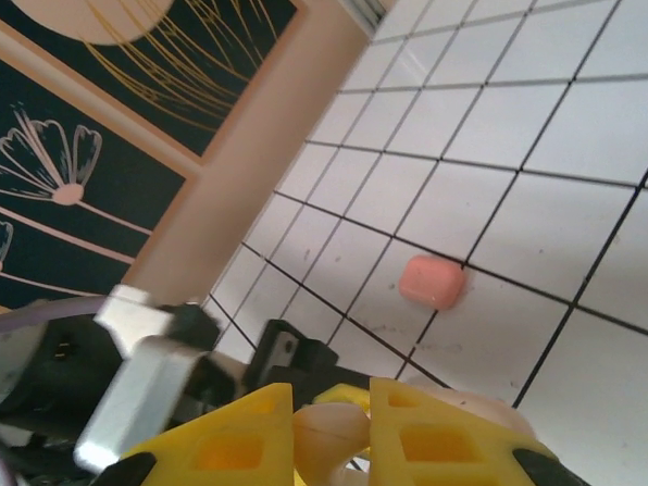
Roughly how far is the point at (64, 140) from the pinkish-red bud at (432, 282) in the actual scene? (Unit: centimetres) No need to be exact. 56
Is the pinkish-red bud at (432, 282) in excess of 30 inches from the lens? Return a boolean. False
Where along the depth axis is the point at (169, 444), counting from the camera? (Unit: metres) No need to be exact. 0.07
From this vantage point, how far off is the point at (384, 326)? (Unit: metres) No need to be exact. 0.42
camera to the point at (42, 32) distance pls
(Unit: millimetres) 572
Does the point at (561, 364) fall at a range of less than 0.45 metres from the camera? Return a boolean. True
